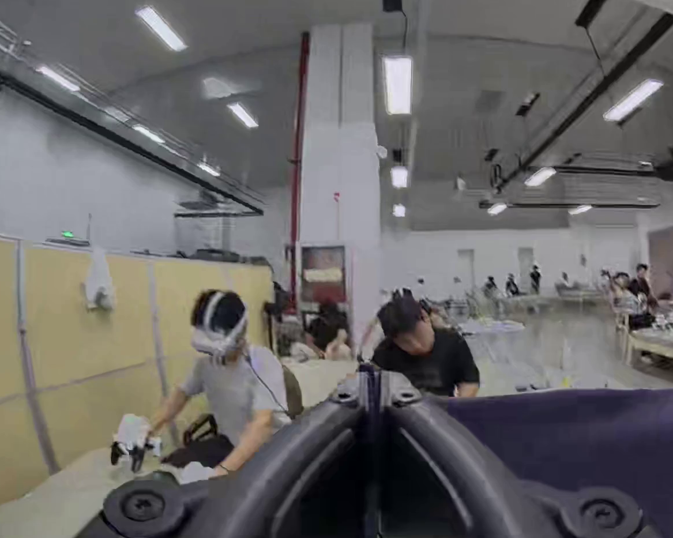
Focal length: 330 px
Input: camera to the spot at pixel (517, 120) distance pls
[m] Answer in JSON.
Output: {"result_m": 6.86}
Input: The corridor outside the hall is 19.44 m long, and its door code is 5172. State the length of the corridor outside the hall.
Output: The corridor outside the hall is 19.44 m long.
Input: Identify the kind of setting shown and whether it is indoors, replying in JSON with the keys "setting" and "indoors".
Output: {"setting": "large open workspace", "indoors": true}
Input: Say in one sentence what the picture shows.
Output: People sit and work at tables in a large, bright hall, one of them wearing a white headset, with dark gripper jaws in the foreground.
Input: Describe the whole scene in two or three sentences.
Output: Dark gripper jaws fill the bottom centre of the view, with a dark cloth-like surface to the right. Behind them, a person in a white headset handles something beside yellow partition panels, and another in a black top looks down. Further back are a tall white column with a red pipe beside it, more people around tables, and rows of ceiling lights.
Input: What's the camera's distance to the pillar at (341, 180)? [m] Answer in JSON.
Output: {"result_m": 4.26}
